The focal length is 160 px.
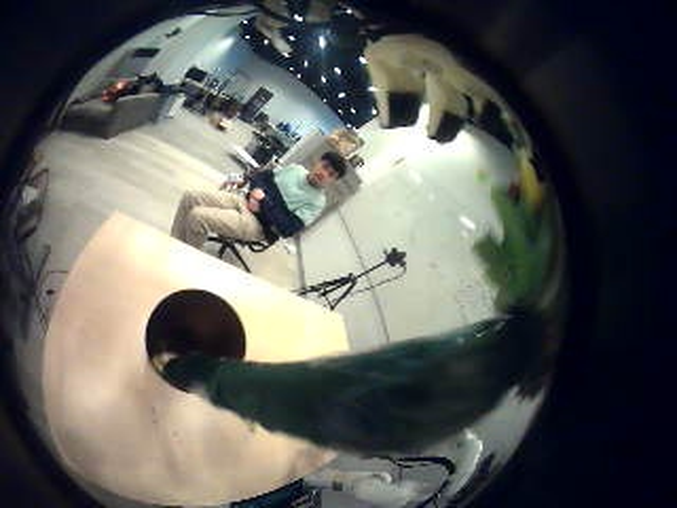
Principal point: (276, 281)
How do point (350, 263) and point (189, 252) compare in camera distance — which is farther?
point (350, 263)

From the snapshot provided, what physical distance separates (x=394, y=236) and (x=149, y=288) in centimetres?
186.8

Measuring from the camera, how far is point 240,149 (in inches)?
99.88

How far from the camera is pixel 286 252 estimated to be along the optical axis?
2.23 metres

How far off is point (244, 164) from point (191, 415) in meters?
3.64

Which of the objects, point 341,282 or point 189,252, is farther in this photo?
point 341,282

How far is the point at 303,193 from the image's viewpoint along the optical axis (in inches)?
39.18

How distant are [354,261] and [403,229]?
0.62 m

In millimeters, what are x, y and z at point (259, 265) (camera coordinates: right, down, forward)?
(-224, -178, 1702)

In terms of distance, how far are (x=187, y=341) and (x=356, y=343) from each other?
1393mm

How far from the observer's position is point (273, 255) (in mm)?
1985

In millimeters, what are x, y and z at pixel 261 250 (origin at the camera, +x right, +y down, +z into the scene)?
(-144, -244, 1216)

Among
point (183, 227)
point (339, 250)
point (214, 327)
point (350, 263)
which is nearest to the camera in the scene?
point (214, 327)

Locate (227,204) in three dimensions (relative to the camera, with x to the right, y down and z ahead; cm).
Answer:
(-33.2, -49.4, 91.3)

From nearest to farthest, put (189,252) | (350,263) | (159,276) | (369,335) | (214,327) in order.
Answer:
1. (214,327)
2. (159,276)
3. (189,252)
4. (369,335)
5. (350,263)

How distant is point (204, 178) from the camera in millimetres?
1654

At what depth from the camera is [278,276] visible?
184.8cm

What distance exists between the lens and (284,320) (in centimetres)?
60.3

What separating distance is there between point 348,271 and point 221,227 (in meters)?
1.35

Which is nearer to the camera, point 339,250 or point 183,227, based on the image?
point 183,227

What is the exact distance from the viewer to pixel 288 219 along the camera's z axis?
1.00 meters

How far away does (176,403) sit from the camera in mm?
248

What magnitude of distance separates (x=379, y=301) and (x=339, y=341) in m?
0.71
